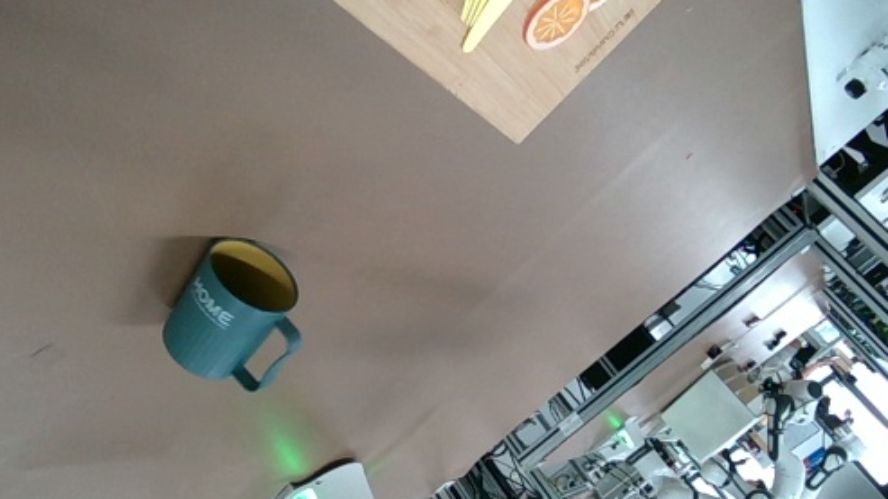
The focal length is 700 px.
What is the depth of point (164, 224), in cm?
52.7
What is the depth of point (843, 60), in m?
1.06
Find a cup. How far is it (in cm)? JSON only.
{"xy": [242, 292], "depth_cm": 61.5}
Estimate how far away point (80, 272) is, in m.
0.52
